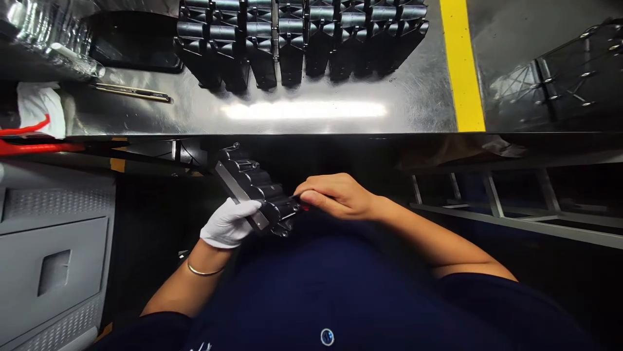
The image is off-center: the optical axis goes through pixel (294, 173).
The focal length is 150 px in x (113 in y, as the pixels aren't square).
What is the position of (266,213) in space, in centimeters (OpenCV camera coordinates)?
(-3.4, 6.3, 18.3)

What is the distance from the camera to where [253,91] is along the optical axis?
291 mm

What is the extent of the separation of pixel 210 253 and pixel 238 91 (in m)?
0.371

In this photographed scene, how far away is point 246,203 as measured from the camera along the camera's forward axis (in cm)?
19.5

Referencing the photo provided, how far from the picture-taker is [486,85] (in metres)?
0.285

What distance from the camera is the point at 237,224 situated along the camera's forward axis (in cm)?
22.3

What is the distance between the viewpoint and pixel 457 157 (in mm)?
632

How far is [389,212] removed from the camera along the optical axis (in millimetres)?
199

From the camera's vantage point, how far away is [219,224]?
0.198 metres

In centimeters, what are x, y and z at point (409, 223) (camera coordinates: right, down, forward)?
(15.9, 9.2, 21.2)

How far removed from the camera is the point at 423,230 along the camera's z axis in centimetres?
21.5

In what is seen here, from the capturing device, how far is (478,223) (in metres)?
0.854

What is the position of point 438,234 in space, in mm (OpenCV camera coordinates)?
(207, 117, 220)
